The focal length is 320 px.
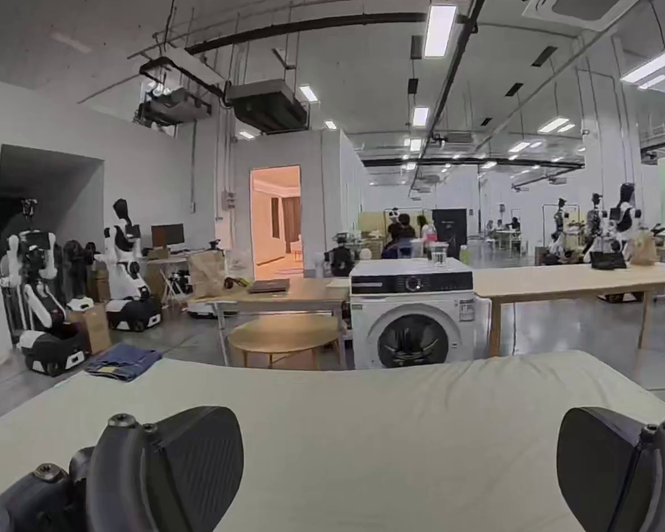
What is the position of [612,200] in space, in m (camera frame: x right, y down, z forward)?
(5.214, -1.250, 4.386)

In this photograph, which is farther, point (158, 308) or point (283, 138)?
point (283, 138)

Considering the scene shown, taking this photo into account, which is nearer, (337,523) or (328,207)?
(337,523)

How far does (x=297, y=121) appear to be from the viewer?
603.3 centimetres

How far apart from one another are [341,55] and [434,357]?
7.463 meters

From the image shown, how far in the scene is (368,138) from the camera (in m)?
8.495

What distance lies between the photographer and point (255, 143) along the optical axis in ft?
21.293

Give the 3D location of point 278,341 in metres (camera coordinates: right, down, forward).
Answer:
(-0.326, 0.441, 1.859)

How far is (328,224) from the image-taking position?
6.501 m

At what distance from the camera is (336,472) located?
1.916ft

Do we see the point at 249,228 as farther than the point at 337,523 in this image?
Yes

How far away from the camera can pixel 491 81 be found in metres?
7.212

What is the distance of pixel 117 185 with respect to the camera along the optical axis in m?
4.471

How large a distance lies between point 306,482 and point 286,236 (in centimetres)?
685.4

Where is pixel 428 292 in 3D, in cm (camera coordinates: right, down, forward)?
(43.6, 12.1, 141.3)

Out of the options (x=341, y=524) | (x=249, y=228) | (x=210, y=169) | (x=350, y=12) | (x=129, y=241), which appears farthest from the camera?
(x=249, y=228)

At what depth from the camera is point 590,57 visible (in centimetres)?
414.3

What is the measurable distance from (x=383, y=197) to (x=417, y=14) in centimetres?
544.4

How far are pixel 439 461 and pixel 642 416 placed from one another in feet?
1.785

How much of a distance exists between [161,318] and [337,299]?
3.198m

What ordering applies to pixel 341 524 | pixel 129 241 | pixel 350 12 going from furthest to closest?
pixel 350 12 > pixel 129 241 > pixel 341 524

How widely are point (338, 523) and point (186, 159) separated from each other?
6.819 metres

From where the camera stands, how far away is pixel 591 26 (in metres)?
1.950
